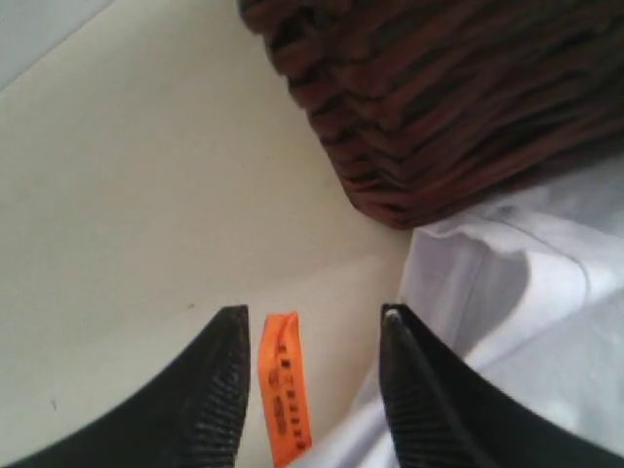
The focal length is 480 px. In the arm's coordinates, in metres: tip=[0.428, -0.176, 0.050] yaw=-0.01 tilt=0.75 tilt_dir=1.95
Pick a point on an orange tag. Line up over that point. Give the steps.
Orange tag: at (285, 389)
Where the gripper would land: (378, 353)
Gap right in the picture: about -0.019 m
Gap up in the picture: about -0.012 m
Picture right, in the arm's axes = (cos(yaw), sin(yaw)) = (cos(-0.01), sin(-0.01)) = (1.000, -0.010)
Picture up, in the arm's axes = (-sin(yaw), cos(yaw)) = (0.010, 1.000)
Move = gap right * picture right + gap up * picture up = -0.019 * (1.000, -0.010) + (-0.012) * (0.010, 1.000) = (-0.019, -0.012) m
New position = tip + move = (0.428, -0.176) + (-0.019, -0.012) = (0.409, -0.188) m
Length of the move = sqrt((-0.019)^2 + (-0.012)^2) = 0.022 m
Lined up already (within 0.02 m)? 0.022 >= 0.02, so no
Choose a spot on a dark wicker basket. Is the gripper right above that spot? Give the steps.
Dark wicker basket: at (443, 104)
Where the gripper would land: (378, 353)
Gap right in the picture: about 0.035 m
Gap up in the picture: about 0.054 m
Picture right, in the arm's axes = (cos(yaw), sin(yaw)) = (cos(-0.01), sin(-0.01)) = (1.000, -0.010)
Picture up, in the arm's axes = (-sin(yaw), cos(yaw)) = (0.010, 1.000)
Move = gap right * picture right + gap up * picture up = 0.035 * (1.000, -0.010) + 0.054 * (0.010, 1.000) = (0.036, 0.054) m
New position = tip + move = (0.428, -0.176) + (0.036, 0.054) = (0.464, -0.122) m
Length of the move = sqrt(0.036^2 + 0.054^2) = 0.065 m
Lined up (within 0.02 m)? 0.065 >= 0.02, so no
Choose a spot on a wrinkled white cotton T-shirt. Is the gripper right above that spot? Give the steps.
Wrinkled white cotton T-shirt: at (523, 263)
Where the gripper would land: (378, 353)
Gap right in the picture: about 0.052 m
Gap up in the picture: about 0.023 m
Picture right, in the arm's axes = (cos(yaw), sin(yaw)) = (cos(-0.01), sin(-0.01)) = (1.000, -0.010)
Picture up, in the arm's axes = (-sin(yaw), cos(yaw)) = (0.010, 1.000)
Move = gap right * picture right + gap up * picture up = 0.052 * (1.000, -0.010) + 0.023 * (0.010, 1.000) = (0.052, 0.022) m
New position = tip + move = (0.428, -0.176) + (0.052, 0.022) = (0.480, -0.154) m
Length of the move = sqrt(0.052^2 + 0.022^2) = 0.056 m
Lined up (within 0.02 m)? 0.056 >= 0.02, so no
